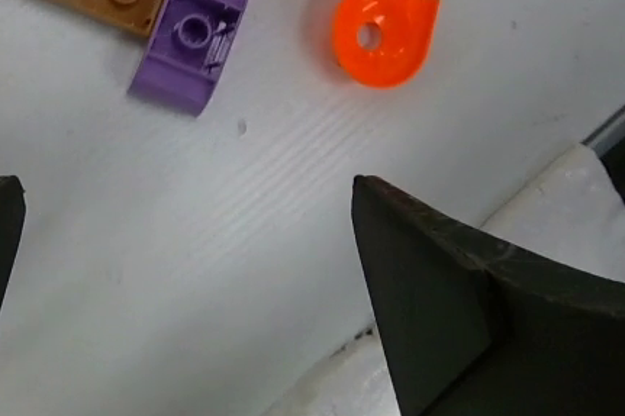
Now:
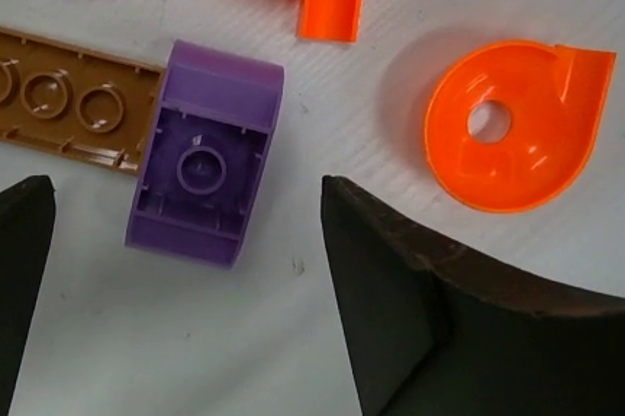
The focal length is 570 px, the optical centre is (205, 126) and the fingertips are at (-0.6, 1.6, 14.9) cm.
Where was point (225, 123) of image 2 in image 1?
[214, 1]
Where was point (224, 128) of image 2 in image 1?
[211, 7]
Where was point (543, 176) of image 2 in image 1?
[399, 68]
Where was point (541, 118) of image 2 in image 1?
[399, 33]
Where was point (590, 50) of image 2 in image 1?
out of view
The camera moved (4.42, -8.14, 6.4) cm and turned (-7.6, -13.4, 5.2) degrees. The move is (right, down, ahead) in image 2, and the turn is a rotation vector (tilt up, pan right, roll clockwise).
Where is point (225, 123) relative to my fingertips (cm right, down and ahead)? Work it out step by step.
In image 1: (214, 1)
Lens distortion: small
Without the rotation = (214, 1) rotated by (7.6, 13.4, -5.2) degrees = (337, -93)
Parallax in y = -93 - 123 = -216 px
Pixels from centre = -93 - 126 = -219 px
Depth = (focal length · move down - pixels from centre · move ahead) / parallax = (570 · (-8.14) - (-219) · 6.4) / (-216) = (-4639.8 - (-1401.6)) / (-216) = -3238.2 / (-216) = 15.0 cm
Right of the camera = (x - centre x) · depth / focal length = (225 - 205) · 15.0 / 570 = 0.5 cm
Down from the camera = (y - centre y) · depth / focal length = (123 - 126) · 15.0 / 570 = -0.1 cm
Offset = (right, down, depth) - fingertips = (0.5, -0.1, 15.0) - (-0.6, 1.6, 14.9) = (1.1, -1.7, 0.1) cm
Would the fingertips close on that exact spot? maybe
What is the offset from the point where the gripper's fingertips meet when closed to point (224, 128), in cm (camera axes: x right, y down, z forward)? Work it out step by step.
In image 1: (211, 7)
Lens distortion: small
Without the rotation = (211, 7) rotated by (7.6, 13.4, -5.2) degrees = (335, -86)
Parallax in y = -86 - 128 = -214 px
Pixels from centre = -86 - 126 = -212 px
Depth = (focal length · move down - pixels from centre · move ahead) / parallax = (570 · (-8.14) - (-212) · 6.4) / (-214) = (-4639.8 - (-1356.8)) / (-214) = -3283 / (-214) = 15.3 cm
Right of the camera = (x - centre x) · depth / focal length = (224 - 205) · 15.3 / 570 = 0.5 cm
Down from the camera = (y - centre y) · depth / focal length = (128 - 126) · 15.3 / 570 = 0.1 cm
Offset = (right, down, depth) - fingertips = (0.5, 0.1, 15.3) - (-0.6, 1.6, 14.9) = (1.1, -1.5, 0.4) cm
Would the fingertips close on that exact spot? maybe
